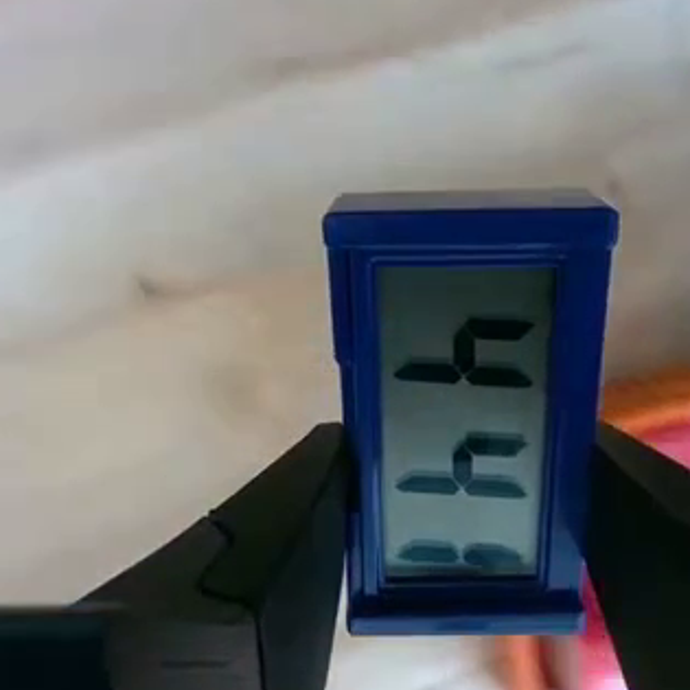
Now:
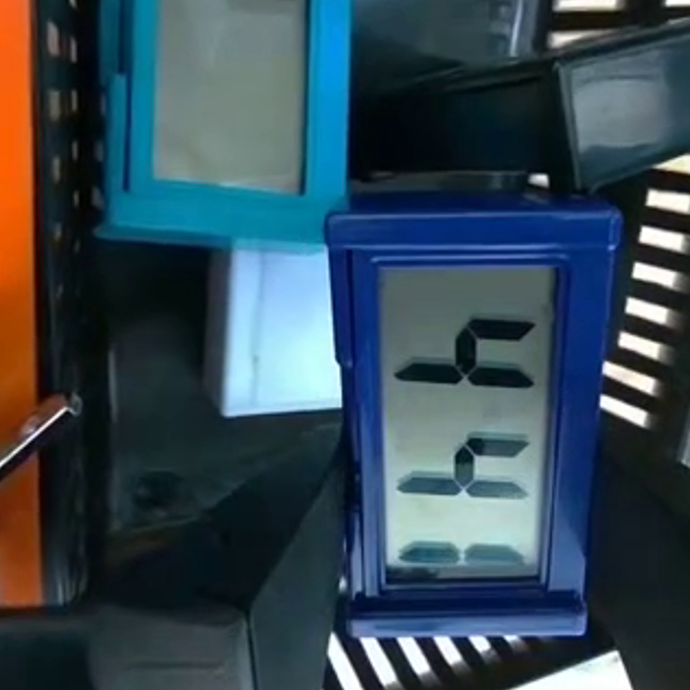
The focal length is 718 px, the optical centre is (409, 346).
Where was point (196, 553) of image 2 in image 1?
on the gripper
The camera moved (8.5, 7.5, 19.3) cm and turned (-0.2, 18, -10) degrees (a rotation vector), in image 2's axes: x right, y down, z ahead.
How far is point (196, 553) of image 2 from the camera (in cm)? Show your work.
Match in image 1: it moves with the camera, so can't triangulate
Depth by eye ≈ 6.8 cm
